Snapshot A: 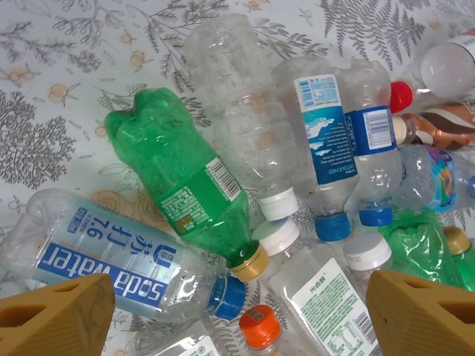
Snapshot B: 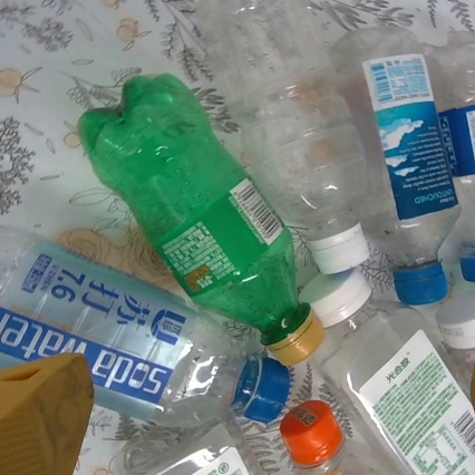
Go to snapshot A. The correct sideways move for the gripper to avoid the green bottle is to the right.
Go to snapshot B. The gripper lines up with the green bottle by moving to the left.
